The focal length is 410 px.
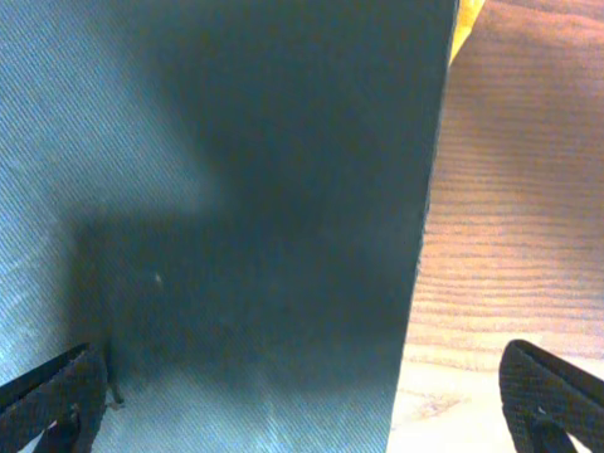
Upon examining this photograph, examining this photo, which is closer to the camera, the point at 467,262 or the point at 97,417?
the point at 97,417

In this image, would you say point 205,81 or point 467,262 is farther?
point 467,262

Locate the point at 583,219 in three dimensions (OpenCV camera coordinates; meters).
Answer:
(0.146, -0.004, 0.212)

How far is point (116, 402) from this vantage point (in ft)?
0.40

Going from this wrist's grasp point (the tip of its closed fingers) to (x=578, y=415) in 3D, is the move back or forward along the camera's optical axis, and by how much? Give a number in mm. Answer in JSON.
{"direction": "back", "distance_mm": 27}

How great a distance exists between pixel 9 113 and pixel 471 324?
0.680 feet

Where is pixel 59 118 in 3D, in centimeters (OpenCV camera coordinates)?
(-7.0, -3.1, 11.7)

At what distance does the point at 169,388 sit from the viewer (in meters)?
0.12

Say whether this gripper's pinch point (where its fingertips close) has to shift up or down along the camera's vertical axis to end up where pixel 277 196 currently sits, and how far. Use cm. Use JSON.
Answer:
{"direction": "up", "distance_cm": 4.4}

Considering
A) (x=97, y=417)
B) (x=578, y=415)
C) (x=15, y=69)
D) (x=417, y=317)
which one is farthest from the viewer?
(x=417, y=317)

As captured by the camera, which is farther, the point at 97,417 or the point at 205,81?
the point at 205,81

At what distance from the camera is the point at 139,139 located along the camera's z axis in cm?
12.0

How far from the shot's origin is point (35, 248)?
0.12 m

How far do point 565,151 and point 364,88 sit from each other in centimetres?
14.1

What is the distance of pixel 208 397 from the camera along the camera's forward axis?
0.12 m

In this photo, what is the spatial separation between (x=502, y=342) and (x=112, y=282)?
185mm

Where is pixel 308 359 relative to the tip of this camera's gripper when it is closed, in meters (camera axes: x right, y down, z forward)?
(0.003, 0.007, 0.032)

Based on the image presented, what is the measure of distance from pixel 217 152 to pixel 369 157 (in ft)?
0.16

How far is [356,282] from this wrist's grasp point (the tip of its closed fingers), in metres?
0.04

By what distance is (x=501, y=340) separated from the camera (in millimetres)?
206

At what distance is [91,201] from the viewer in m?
0.12

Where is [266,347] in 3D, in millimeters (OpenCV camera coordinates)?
(-11, 37, 125)

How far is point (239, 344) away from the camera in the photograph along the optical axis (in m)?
0.12

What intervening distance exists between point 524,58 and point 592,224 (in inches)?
3.66

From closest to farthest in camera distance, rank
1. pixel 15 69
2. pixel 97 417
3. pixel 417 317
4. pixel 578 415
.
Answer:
pixel 578 415
pixel 97 417
pixel 15 69
pixel 417 317

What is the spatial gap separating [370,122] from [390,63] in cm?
2.0

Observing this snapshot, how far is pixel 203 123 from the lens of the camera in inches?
4.85
